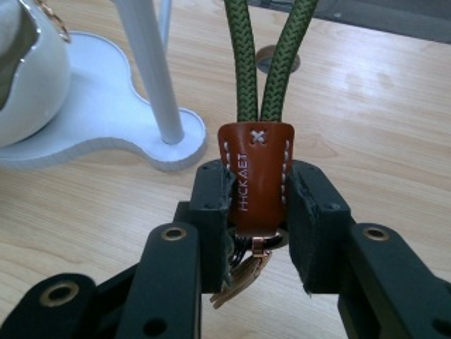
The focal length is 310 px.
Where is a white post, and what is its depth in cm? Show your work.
Pixel: (145, 48)
Opposite edges: (139, 74), (167, 64)
Size in pixels = √((167 - 139)² + (74 - 64)²) = 30 px
Actual size ≈ 1.9 cm
Depth = focal length × actual size / size in pixels = 310 × 1.9 / 30 = 19.6 cm
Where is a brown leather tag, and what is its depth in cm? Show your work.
Pixel: (254, 143)
Opposite edges: (256, 122), (256, 236)
Size in pixels = 236 - 122 = 114 px
Actual size ≈ 3.4 cm
Depth = focal length × actual size / size in pixels = 310 × 3.4 / 114 = 9.2 cm
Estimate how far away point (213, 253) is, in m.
0.077
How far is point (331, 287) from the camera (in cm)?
7.9
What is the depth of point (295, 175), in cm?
9.3
